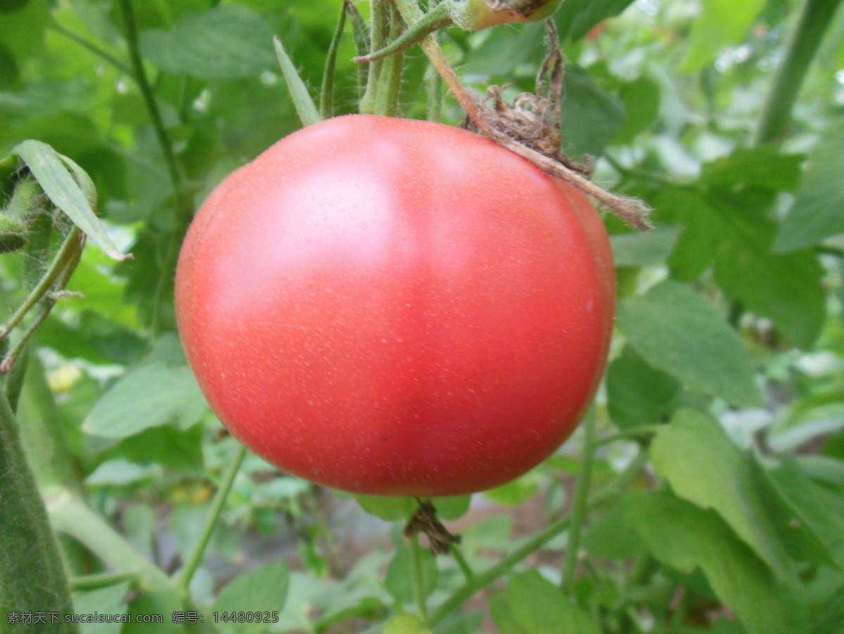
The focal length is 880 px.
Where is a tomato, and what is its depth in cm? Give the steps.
Pixel: (395, 307)
Endpoints: (178, 280), (608, 334)
Size in the image = sqrt((608 - 178)^2 + (334 - 280)^2) = 433 px
Actual size ≈ 8.4 cm
Depth = focal length * actual size / size in the image = 880 * 8.4 / 433 = 17.1 cm
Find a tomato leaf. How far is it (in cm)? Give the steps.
Pixel: (721, 484)
Endpoints: (669, 425), (797, 583)
Size in the image = sqrt((797 - 669)^2 + (583 - 425)^2) = 203 px
Actual size ≈ 5.3 cm
Depth = focal length * actual size / size in the image = 880 * 5.3 / 203 = 23.0 cm
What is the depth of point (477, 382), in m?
0.167
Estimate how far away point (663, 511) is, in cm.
24.7
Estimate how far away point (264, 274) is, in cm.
17.0
